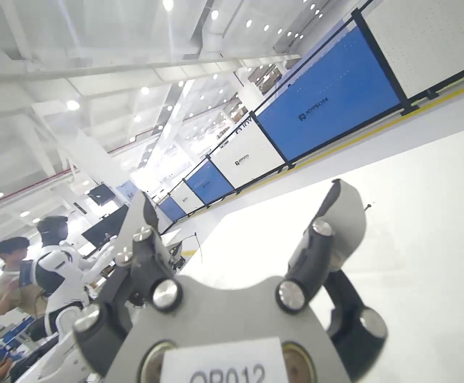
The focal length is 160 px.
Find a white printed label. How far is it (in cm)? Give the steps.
Pixel: (221, 362)
Edge pixels: (162, 359), (283, 359)
Size in the image = 283 - 162 = 121 px
Actual size ≈ 3.4 cm
Distance = focal length * actual size / size in the image = 160 * 3.4 / 121 = 4.5 cm
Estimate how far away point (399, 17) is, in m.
1.130
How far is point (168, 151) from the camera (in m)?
5.290
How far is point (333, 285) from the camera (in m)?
0.074
